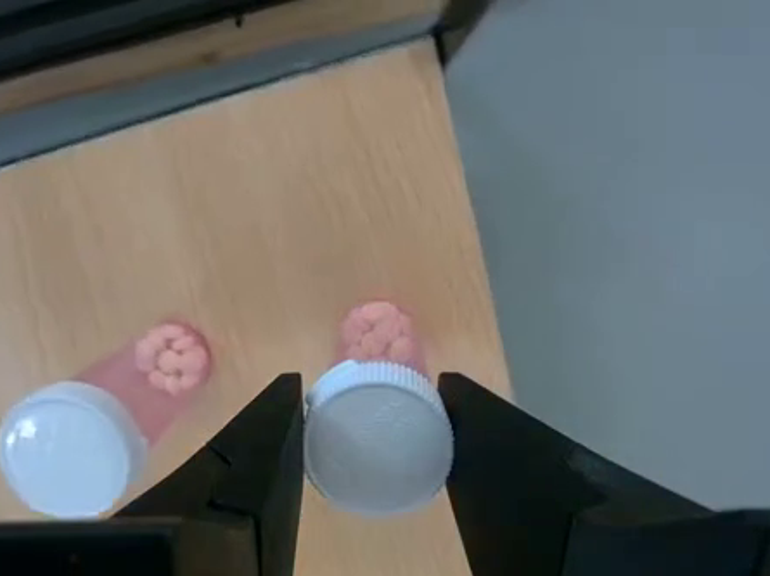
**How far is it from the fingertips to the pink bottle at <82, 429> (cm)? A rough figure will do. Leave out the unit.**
6

